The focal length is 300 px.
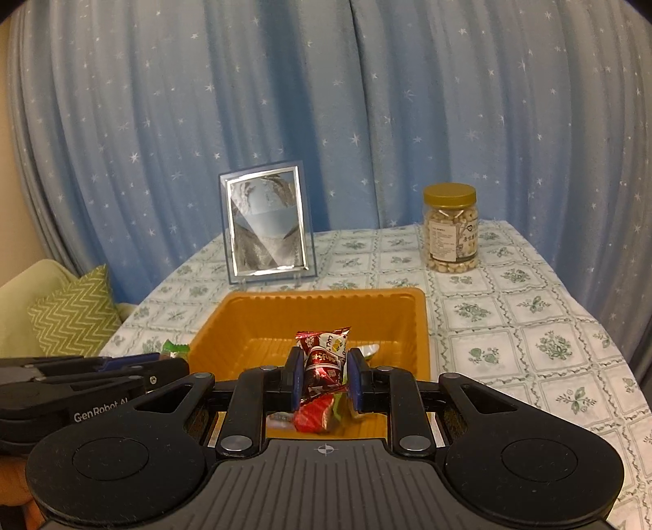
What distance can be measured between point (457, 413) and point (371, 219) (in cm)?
71.4

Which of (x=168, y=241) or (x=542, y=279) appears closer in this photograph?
(x=542, y=279)

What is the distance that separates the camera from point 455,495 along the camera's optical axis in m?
0.041

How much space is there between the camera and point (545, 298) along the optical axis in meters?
0.377

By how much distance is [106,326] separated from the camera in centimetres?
82.5

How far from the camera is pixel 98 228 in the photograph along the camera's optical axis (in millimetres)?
957

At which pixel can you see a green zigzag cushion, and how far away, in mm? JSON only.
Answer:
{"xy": [69, 314], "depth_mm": 755}

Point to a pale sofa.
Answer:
(25, 294)

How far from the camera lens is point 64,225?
94.0 centimetres

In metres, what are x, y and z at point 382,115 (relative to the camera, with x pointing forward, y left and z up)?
(0.620, -0.132, 0.383)

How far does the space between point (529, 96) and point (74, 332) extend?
153.9cm

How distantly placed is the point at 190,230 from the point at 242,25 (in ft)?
2.106

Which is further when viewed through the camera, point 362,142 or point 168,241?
point 168,241

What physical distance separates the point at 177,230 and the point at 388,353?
0.833 metres

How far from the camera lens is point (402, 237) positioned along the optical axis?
2.203ft

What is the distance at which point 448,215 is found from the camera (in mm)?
459

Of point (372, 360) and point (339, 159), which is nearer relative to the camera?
point (372, 360)

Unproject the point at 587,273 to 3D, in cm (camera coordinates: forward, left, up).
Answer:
(65.7, -77.8, 2.5)

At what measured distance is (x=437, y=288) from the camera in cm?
47.1
